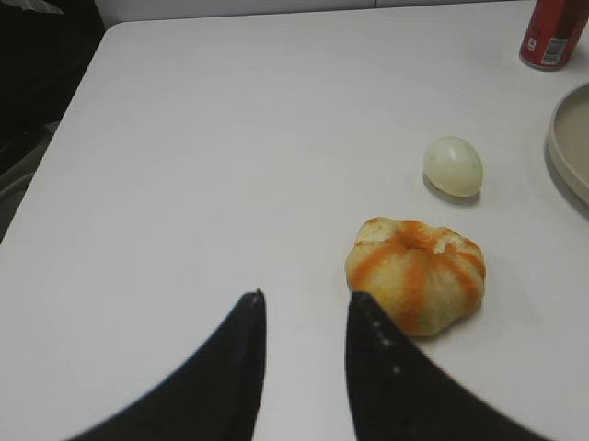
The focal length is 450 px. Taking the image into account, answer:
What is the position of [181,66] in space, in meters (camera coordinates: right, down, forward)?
(-0.140, -0.172, 0.564)

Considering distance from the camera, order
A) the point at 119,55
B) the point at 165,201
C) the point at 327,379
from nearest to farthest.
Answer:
the point at 327,379 → the point at 165,201 → the point at 119,55

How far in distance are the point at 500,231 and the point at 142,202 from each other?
316mm

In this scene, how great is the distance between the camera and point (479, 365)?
308 mm

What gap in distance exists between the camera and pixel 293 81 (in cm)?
52.6

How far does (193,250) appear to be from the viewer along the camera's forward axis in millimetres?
386

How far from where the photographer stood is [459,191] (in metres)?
0.38

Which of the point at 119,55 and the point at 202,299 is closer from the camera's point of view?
the point at 202,299

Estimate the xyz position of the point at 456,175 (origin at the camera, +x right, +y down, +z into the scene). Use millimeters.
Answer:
(133, -24, 373)

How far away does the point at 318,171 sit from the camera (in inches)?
16.99

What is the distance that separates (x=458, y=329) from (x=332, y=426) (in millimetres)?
110

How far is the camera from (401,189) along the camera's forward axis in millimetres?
411

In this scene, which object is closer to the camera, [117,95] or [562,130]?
[562,130]

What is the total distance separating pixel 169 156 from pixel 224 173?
0.211 feet

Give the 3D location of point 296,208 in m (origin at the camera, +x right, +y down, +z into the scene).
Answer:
(0.002, 0.002, 0.406)

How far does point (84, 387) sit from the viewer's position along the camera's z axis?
0.32 m

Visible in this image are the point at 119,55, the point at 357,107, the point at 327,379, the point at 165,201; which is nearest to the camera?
the point at 327,379

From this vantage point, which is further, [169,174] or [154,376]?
[169,174]

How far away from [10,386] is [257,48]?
441mm

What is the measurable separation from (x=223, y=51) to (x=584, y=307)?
474 mm

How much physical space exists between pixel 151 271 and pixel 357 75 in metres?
0.32

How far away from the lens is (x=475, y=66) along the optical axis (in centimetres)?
52.1

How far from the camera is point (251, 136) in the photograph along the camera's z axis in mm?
471
